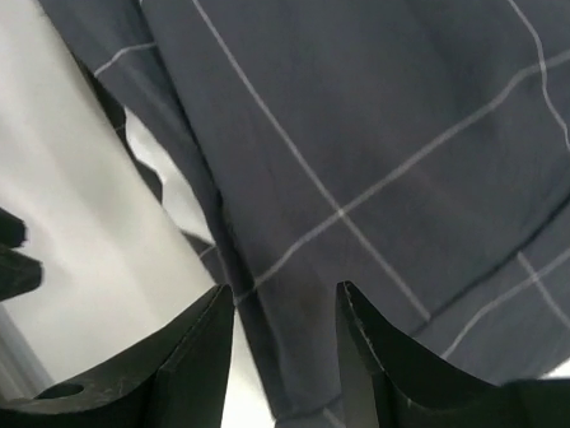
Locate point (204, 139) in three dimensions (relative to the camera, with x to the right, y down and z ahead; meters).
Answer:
(-0.031, -0.029, 0.199)

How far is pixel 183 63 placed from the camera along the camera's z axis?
20.3cm

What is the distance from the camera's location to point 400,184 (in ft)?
0.678

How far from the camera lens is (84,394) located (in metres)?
0.072

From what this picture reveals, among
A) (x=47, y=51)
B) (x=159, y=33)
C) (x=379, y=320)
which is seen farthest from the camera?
(x=47, y=51)

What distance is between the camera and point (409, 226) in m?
0.206

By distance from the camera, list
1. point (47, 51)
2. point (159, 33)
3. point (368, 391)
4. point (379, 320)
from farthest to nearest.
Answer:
point (47, 51)
point (159, 33)
point (379, 320)
point (368, 391)

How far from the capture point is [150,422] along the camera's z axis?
0.228 ft

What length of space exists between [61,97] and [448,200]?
0.731 feet

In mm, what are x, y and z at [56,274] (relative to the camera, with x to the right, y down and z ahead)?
(-127, 34, 282)

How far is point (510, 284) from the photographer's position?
8.19 inches

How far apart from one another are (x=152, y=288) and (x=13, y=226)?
0.079 meters

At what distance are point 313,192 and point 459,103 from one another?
7.4 centimetres

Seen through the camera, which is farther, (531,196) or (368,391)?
(531,196)

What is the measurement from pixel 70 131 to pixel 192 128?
126 mm

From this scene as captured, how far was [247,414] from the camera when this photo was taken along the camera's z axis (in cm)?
26.5

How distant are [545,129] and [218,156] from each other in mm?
140

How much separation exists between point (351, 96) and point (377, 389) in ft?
0.505

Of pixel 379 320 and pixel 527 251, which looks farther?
pixel 527 251

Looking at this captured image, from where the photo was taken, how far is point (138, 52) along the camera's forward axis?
0.206 m

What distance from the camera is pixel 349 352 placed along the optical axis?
0.343ft

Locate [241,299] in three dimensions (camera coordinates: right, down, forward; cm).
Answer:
(-1.7, 3.4, 19.6)

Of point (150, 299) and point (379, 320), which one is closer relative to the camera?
point (379, 320)
